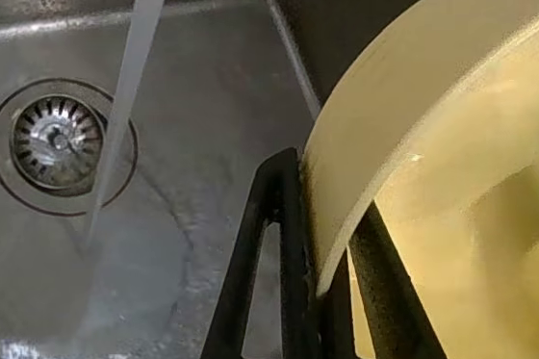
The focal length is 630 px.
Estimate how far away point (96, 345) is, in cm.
47.2
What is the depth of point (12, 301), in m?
0.462
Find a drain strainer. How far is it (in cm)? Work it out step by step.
Location: (49, 123)
Edges: (27, 205), (64, 80)
Apparent size = √((64 − 27)² + (205 − 80)²) = 130 px
Actual size ≈ 11.0 cm
Distance = focal length × actual size / apparent size = 630 × 11.0 / 130 = 53.3 cm
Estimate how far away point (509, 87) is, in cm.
15.4
